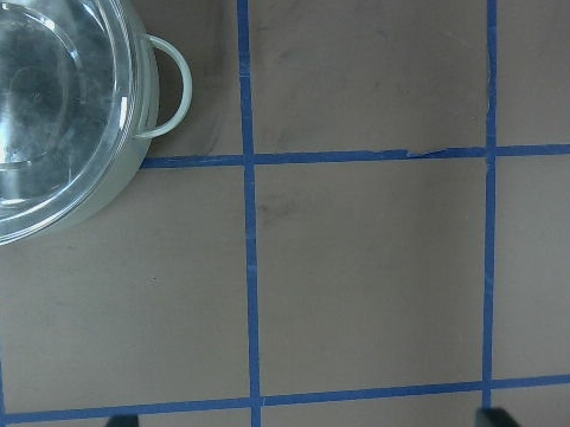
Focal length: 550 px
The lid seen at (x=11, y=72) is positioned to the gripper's left.
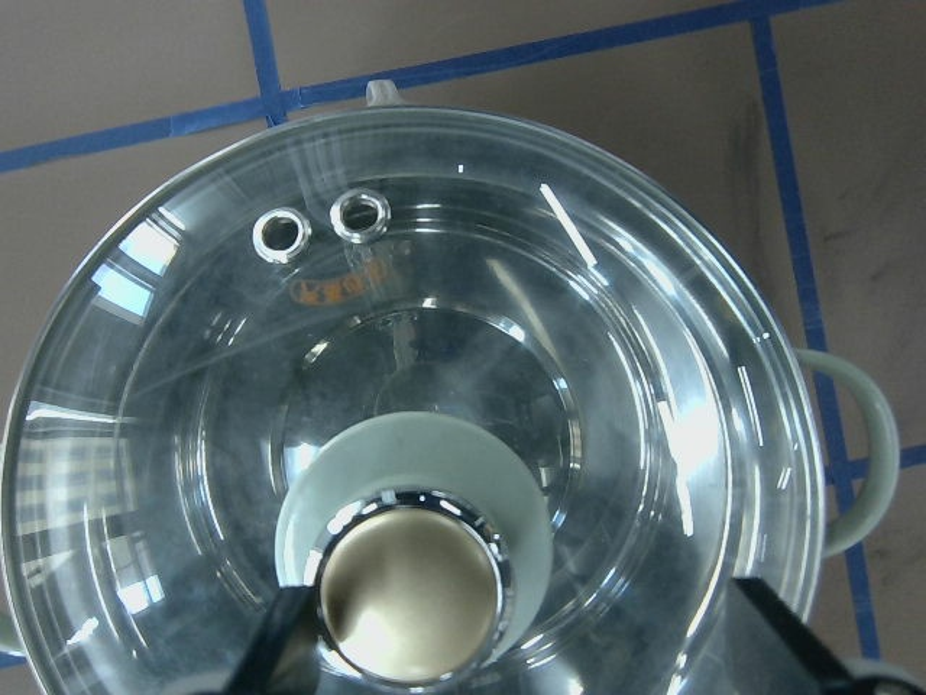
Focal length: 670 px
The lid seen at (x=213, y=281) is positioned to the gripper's left.
